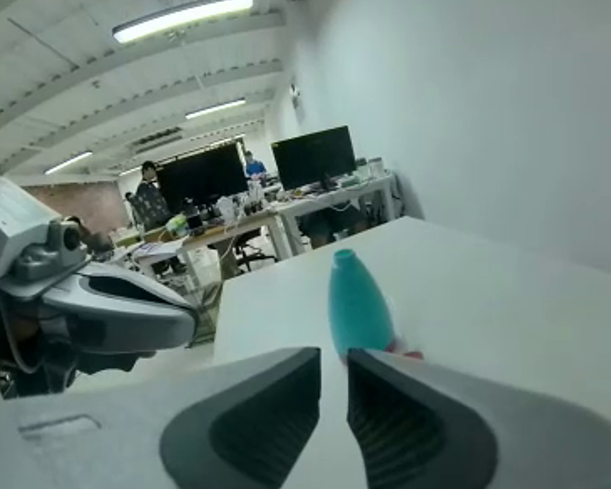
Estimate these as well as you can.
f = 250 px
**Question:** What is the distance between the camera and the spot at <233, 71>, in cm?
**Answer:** Estimated at 332.9 centimetres.

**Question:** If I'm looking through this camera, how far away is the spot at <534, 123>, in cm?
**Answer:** 71.4 centimetres.

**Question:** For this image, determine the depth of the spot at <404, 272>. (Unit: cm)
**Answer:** It's about 47.5 centimetres away.

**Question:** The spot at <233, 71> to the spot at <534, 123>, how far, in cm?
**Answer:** The distance is about 395.3 centimetres.

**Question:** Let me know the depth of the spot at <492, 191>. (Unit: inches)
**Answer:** Estimated at 41.8 inches.

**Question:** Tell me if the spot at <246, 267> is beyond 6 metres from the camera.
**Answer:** No.

